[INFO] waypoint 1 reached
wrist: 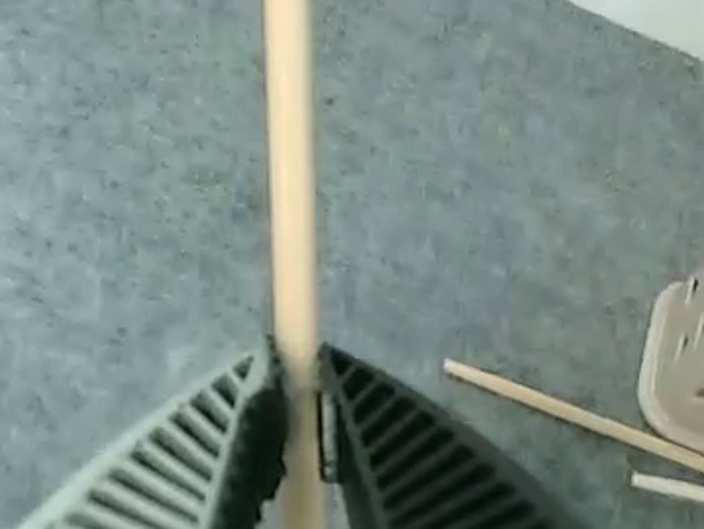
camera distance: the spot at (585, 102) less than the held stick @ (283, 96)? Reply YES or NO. NO
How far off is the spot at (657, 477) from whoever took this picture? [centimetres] 31.6 centimeters
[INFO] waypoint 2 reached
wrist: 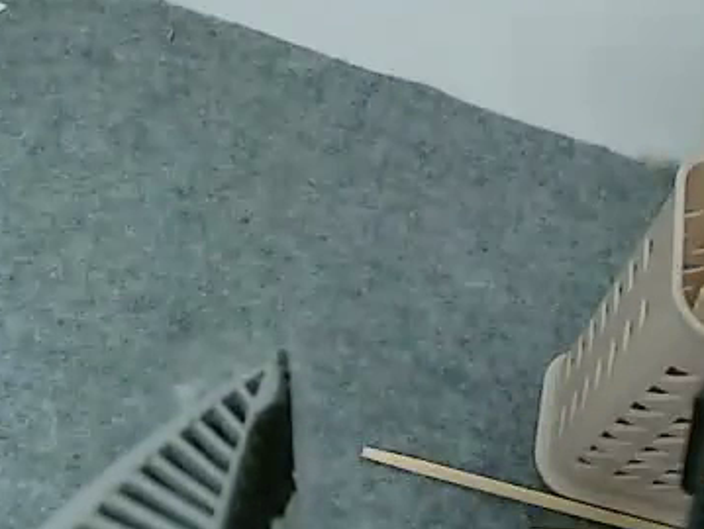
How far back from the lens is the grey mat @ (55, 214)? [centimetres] 42.3 centimeters
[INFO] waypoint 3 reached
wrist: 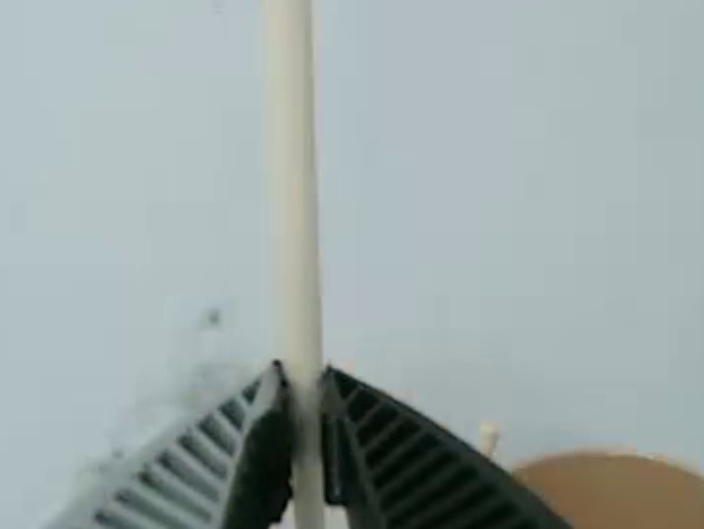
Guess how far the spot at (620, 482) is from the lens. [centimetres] 24.7 centimeters
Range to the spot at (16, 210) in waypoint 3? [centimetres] 36.4 centimeters
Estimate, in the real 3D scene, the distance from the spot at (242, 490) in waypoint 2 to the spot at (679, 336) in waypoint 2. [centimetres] 20.8 centimeters
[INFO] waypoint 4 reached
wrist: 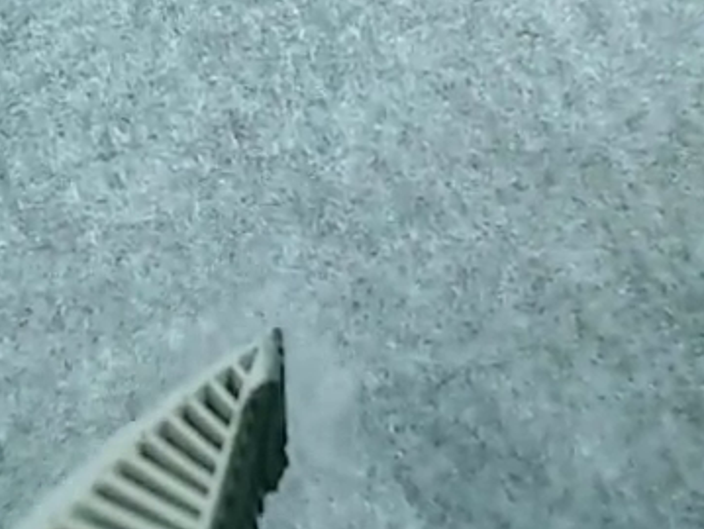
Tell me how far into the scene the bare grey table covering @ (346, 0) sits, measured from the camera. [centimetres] 20.2 centimeters
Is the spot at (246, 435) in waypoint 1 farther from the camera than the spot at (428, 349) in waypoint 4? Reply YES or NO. NO
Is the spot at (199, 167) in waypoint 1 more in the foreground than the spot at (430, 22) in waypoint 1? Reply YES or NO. YES
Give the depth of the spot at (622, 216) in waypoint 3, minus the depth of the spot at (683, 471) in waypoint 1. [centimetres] 6.8 centimeters
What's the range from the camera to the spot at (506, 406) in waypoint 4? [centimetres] 18.2 centimeters
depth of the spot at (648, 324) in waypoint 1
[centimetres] 34.6 centimeters
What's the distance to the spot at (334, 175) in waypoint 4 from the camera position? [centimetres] 19.3 centimeters
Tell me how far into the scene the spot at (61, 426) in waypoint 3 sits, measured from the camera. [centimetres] 39.7 centimeters
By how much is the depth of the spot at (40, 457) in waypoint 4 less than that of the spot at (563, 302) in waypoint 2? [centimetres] 24.8 centimeters
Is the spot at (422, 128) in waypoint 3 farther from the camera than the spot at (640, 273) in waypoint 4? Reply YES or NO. YES
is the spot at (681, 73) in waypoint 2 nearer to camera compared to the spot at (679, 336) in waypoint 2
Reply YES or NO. NO
